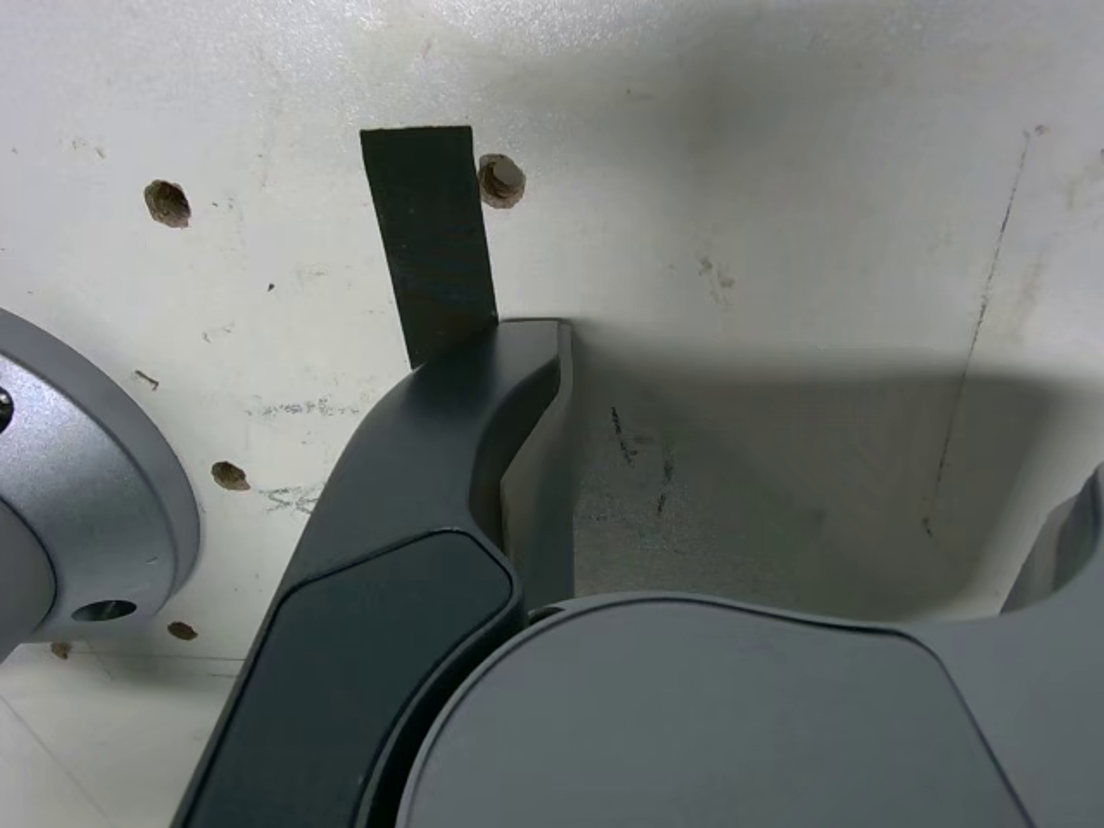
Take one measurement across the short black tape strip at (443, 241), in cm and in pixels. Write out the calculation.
True size ~ 1.9 cm
Endpoints: (386, 249), (485, 236)
Apparent size = sqrt((485 - 386)**2 + (249 - 236)**2) = 100 px
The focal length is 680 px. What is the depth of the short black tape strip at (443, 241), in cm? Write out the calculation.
Distance = focal length * true size / apparent size = 680 * 1.9 / 100 = 12.9 cm
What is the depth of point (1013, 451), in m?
0.136
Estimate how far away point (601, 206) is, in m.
0.116
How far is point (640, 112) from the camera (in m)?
0.107
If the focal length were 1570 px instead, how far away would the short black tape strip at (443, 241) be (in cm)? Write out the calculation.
Distance = focal length * true size / apparent size = 1570 * 1.9 / 100 = 29.8 cm
